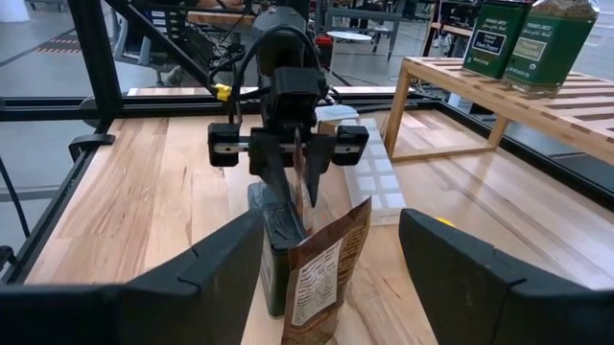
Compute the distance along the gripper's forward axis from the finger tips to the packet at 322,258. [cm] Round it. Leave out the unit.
7
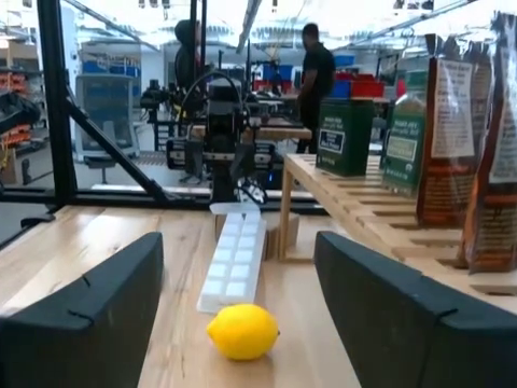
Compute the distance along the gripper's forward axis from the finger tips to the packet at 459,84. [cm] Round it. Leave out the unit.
13
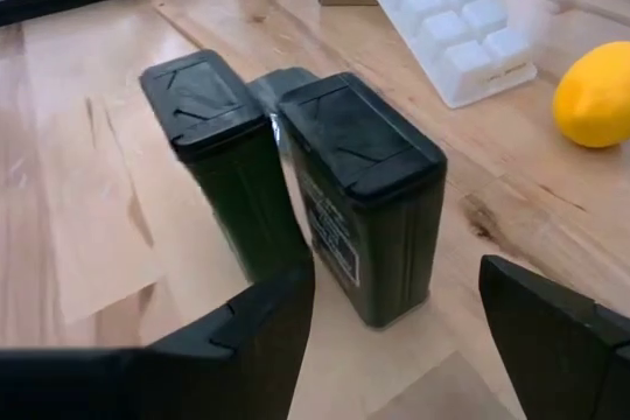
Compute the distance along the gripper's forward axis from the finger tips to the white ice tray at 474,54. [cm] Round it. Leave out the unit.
16
